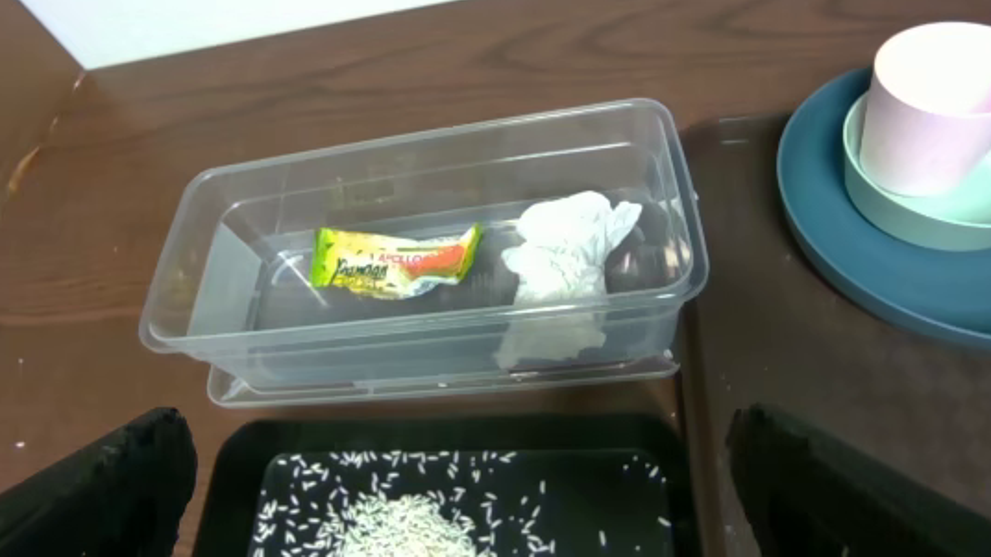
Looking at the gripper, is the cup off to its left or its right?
Right.
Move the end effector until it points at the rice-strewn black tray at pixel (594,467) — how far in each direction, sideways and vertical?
Right by 79 millimetres, down by 201 millimetres.
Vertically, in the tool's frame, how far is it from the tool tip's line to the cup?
Up by 3 millimetres.
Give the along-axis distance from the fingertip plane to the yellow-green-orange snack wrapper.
About 298 millimetres.
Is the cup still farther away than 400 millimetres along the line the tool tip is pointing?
No.
